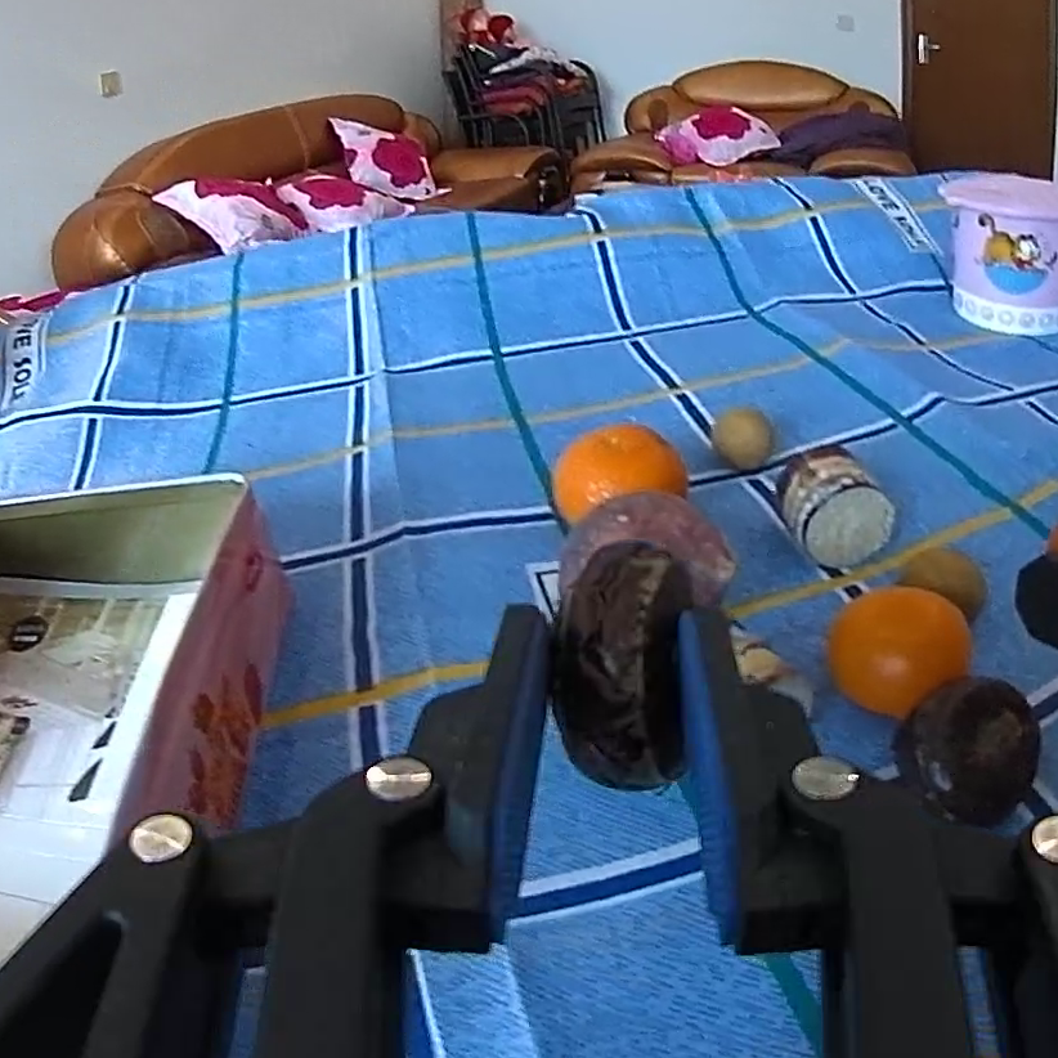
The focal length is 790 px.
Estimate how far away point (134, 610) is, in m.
0.243
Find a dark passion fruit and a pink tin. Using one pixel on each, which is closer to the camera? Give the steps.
Dark passion fruit: pixel (618, 615), depth: about 11.6 cm
Pink tin: pixel (1018, 237), depth: about 40.8 cm
Compare the depths: 11.6 < 40.8
Answer: dark passion fruit
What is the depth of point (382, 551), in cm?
27.4
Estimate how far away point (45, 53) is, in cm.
184.4
